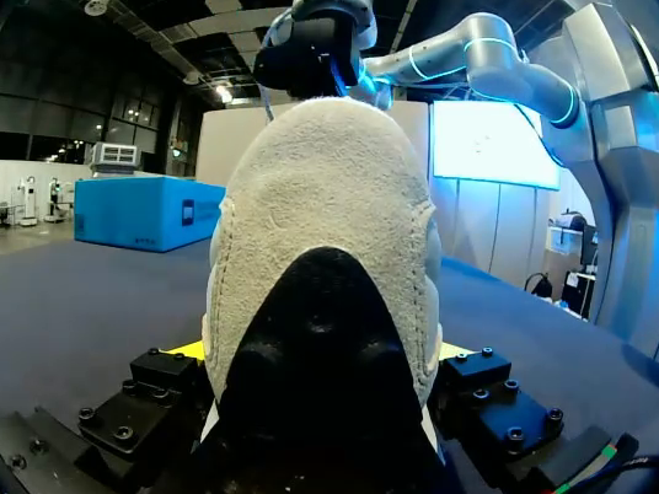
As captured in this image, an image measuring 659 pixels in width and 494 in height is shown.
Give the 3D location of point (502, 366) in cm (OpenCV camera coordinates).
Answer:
(5.9, 4.1, 6.8)

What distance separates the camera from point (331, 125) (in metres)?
0.075

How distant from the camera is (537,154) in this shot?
1.353 metres

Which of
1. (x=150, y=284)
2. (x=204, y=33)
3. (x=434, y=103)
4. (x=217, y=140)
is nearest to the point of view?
(x=150, y=284)

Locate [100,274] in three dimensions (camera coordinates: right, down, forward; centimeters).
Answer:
(-30.0, 3.9, 24.1)

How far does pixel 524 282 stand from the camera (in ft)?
6.838

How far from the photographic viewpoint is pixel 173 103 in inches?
202.29

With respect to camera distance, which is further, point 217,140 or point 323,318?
point 217,140

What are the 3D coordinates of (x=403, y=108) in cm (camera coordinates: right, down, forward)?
(66.4, -121.1, 199.3)

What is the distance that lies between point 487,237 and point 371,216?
2546 millimetres

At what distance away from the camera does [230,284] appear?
72 millimetres

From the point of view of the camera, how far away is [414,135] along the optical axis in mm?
1997

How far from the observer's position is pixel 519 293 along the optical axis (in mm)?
335

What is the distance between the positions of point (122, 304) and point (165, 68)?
22.625 ft

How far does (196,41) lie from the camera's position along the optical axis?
3660 mm

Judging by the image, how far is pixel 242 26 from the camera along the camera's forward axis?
11.548ft

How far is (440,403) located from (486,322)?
8.08 inches

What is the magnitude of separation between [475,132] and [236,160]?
2283 millimetres

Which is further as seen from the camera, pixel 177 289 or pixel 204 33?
pixel 204 33

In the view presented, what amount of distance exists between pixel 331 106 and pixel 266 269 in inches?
2.24

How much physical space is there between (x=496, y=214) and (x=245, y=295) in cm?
259.6

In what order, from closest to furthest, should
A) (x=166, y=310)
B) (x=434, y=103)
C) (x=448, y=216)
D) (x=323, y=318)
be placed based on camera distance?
(x=323, y=318) → (x=166, y=310) → (x=434, y=103) → (x=448, y=216)

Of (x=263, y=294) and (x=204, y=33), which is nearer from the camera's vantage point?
(x=263, y=294)
